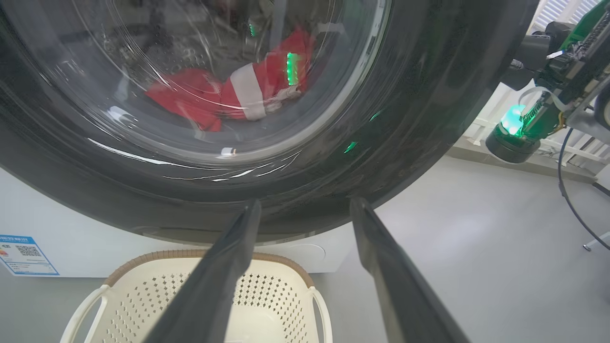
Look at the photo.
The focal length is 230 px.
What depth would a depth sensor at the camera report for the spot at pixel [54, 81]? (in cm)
21.9
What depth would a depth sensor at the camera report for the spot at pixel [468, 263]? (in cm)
76.6
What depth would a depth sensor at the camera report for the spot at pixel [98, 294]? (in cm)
28.5
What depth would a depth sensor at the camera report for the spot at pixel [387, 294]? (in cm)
6.5
